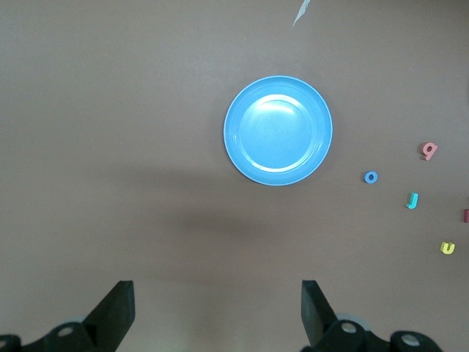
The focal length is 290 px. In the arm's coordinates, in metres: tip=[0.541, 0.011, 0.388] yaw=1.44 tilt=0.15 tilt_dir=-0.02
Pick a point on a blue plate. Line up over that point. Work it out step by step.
Blue plate: at (277, 132)
Spot straight below the gripper: (227, 163)
Error right in the picture ~ 0.094 m
Error up in the picture ~ 0.057 m
Picture right, in the arm's axes = (cos(yaw), sin(yaw)) = (cos(1.44), sin(1.44)) = (0.130, 0.991)
Picture up, in the arm's axes = (-sin(yaw), cos(yaw)) = (-0.991, 0.130)
Move = error right * picture right + error up * picture up = 0.094 * (0.130, 0.991) + 0.057 * (-0.991, 0.130) = (-0.044, 0.101) m
New position = tip + move = (0.541, 0.011) + (-0.044, 0.101) = (0.497, 0.112) m
Distance to move = sqrt((-0.044)**2 + 0.101**2) = 0.110 m
Already lined up (within 0.02 m)? 0.110 >= 0.02, so no
